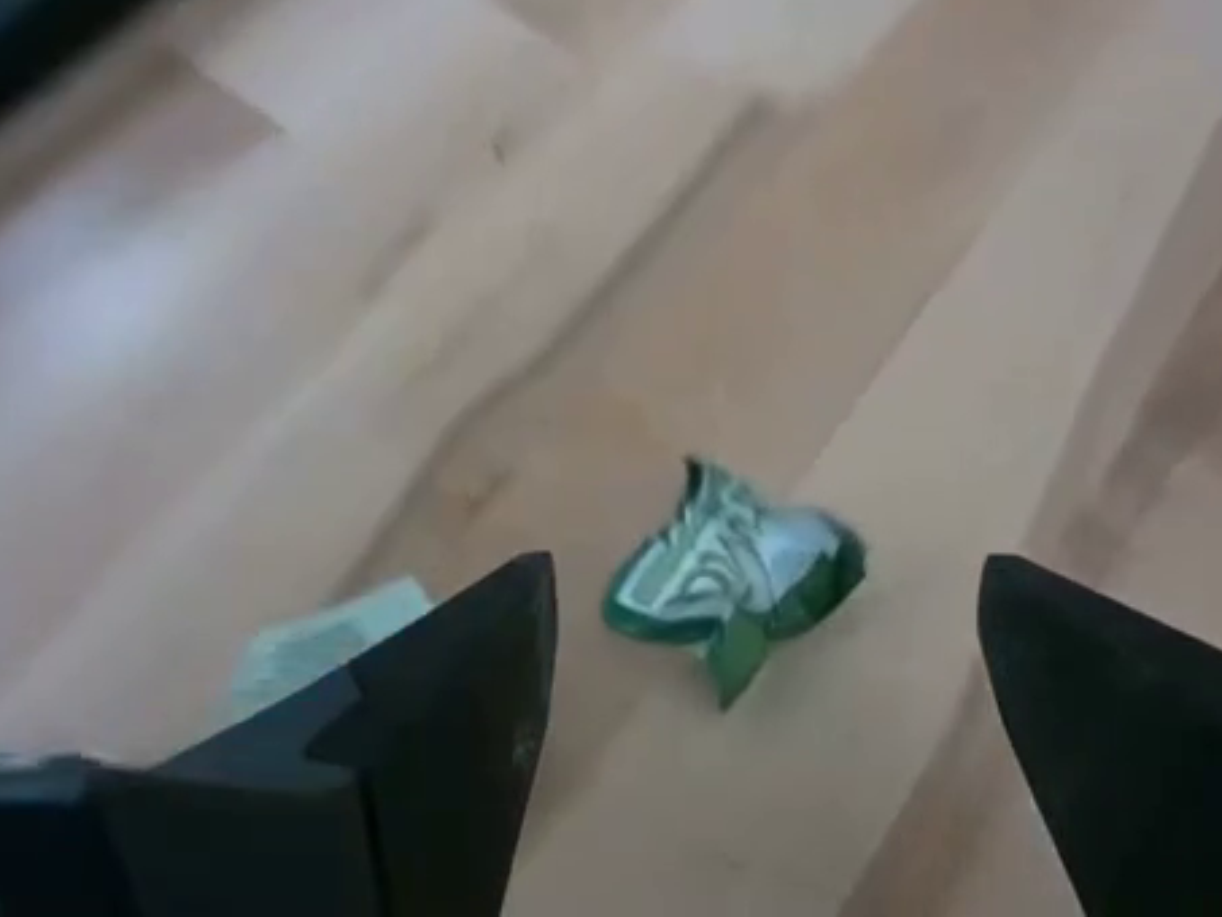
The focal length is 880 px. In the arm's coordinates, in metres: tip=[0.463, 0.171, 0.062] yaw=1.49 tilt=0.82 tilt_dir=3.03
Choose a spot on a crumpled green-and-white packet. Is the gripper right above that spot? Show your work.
Crumpled green-and-white packet: pixel (729, 573)
Going straight down, the gripper lands at: (749, 657)
Offset right in the image: about -0.003 m
Offset up in the image: about 0.012 m
Image right, in the arm's axes = (cos(yaw), sin(yaw)) = (cos(1.49), sin(1.49)) = (0.081, 0.997)
Image up, in the arm's axes = (-sin(yaw), cos(yaw)) = (-0.997, 0.081)
Move = offset right * image right + offset up * image up = -0.003 * (0.081, 0.997) + 0.012 * (-0.997, 0.081) = (-0.012, -0.002) m
New position = tip + move = (0.463, 0.171) + (-0.012, -0.002) = (0.451, 0.169) m
Length of the move = sqrt((-0.012)^2 + (-0.002)^2) = 0.012 m
Lined up (within 0.02 m)? 0.012 < 0.02, so yes
